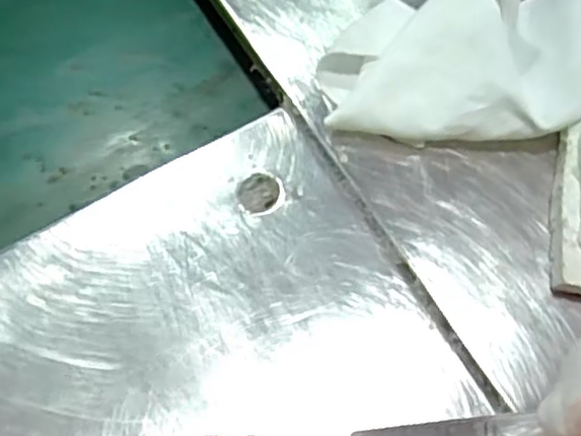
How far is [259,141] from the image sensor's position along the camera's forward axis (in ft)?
1.053

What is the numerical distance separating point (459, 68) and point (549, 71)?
0.046 meters

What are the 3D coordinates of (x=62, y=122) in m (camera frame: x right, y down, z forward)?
(-0.115, -0.049, 0.377)

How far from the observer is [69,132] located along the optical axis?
0.373 m

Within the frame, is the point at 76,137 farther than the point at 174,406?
Yes

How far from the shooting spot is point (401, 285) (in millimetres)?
288

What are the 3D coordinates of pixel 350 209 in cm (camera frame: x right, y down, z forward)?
(2.7, -0.4, 30.4)

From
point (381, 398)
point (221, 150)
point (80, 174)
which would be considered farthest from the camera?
point (80, 174)

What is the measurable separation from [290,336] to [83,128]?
0.167 metres

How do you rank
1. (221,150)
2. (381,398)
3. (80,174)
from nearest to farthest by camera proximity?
(381,398), (221,150), (80,174)

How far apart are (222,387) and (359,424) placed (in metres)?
0.055

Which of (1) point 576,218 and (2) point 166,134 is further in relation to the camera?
(2) point 166,134

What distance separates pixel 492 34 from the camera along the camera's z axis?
0.304m

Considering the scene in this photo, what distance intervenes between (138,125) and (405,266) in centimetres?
16.3

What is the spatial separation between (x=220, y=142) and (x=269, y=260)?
6.3 centimetres

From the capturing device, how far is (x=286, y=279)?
11.48 inches

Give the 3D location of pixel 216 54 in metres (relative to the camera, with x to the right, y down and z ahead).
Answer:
(-0.038, -0.087, 0.379)

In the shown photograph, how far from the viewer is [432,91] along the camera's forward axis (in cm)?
30.4

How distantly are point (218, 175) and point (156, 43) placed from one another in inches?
4.42

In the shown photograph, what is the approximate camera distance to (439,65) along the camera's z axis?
30.4 cm

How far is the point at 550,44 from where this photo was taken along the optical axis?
319 millimetres

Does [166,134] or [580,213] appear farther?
[166,134]

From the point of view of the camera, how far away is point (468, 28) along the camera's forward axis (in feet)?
1.000
